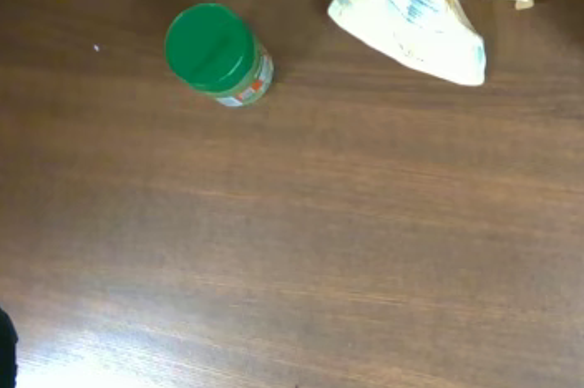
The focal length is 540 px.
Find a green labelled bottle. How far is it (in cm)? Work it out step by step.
Pixel: (218, 57)
Endpoints: (177, 16), (258, 97)
Span in the image = sqrt((258 - 177)**2 + (97 - 16)**2) = 115 px
Actual span ~ 9.3 cm
Depth = focal length * actual span / span in the image = 540 * 9.3 / 115 = 43.7 cm
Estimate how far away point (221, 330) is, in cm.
46.5
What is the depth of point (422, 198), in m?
0.458
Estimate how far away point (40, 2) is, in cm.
53.4
